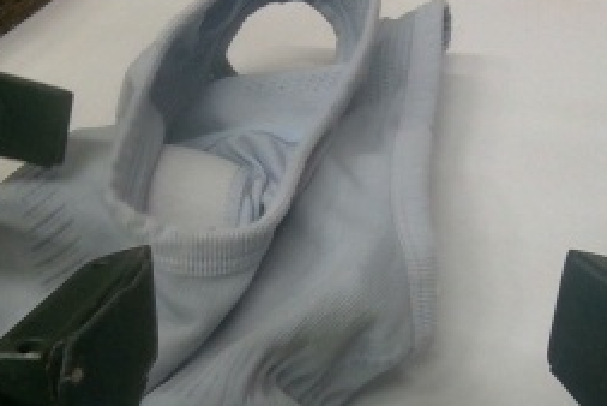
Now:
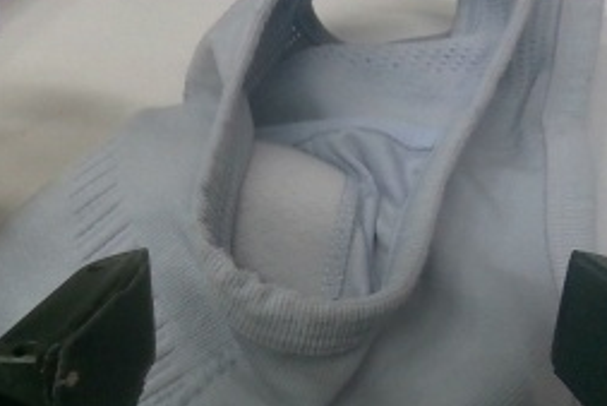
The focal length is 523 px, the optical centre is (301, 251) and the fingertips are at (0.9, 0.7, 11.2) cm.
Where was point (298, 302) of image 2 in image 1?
[187, 232]
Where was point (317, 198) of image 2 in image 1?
[214, 178]
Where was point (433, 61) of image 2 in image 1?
[310, 83]
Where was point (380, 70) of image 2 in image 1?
[269, 92]
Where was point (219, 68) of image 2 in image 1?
[133, 88]
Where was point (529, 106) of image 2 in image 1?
[388, 113]
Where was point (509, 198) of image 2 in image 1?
[367, 174]
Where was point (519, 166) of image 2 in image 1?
[376, 153]
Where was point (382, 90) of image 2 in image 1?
[270, 105]
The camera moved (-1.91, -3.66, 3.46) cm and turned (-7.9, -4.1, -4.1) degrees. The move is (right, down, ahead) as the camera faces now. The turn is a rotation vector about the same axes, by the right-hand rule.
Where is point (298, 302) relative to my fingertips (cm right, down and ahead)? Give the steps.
Same point in image 1: (187, 232)
Lens distortion: small
Without the rotation = (187, 232) rotated by (7.9, 4.1, 4.1) degrees = (228, 153)
Shift in y = 153 - 302 = -149 px
Pixels from centre = 153 - 251 = -98 px
Depth = (focal length * move down - pixels from centre * move ahead) / shift = (523 * (-3.66) - (-98) * 3.46) / (-149) = (-1914.18 - (-339.08)) / (-149) = -1575.1 / (-149) = 10.6 cm
Right of the camera = (x - centre x) * depth / focal length = (298 - 301) * 10.6 / 523 = -0.1 cm
Down from the camera = (y - centre y) * depth / focal length = (302 - 251) * 10.6 / 523 = 1.0 cm
From the fingertips = (right, down, depth) - fingertips = (-0.1, 1.0, 10.6) - (0.9, 0.7, 11.2) = (-1.0, 0.3, -0.6) cm
Between the fingers? yes
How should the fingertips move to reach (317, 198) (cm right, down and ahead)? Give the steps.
Same point in image 1: (214, 178)
Lens distortion: small
Without the rotation = (214, 178) rotated by (7.9, 4.1, 4.1) degrees = (258, 99)
Shift in y = 99 - 198 = -99 px
Pixels from centre = 99 - 251 = -152 px
Depth = (focal length * move down - pixels from centre * move ahead) / shift = (523 * (-3.66) - (-152) * 3.46) / (-99) = (-1914.18 - (-525.92)) / (-99) = -1388.26 / (-99) = 14.0 cm
Right of the camera = (x - centre x) * depth / focal length = (317 - 301) * 14.0 / 523 = 0.4 cm
Down from the camera = (y - centre y) * depth / focal length = (198 - 251) * 14.0 / 523 = -1.4 cm
From the fingertips = (right, down, depth) - fingertips = (0.4, -1.4, 14.0) - (0.9, 0.7, 11.2) = (-0.5, -2.1, 2.8) cm
Between the fingers? no
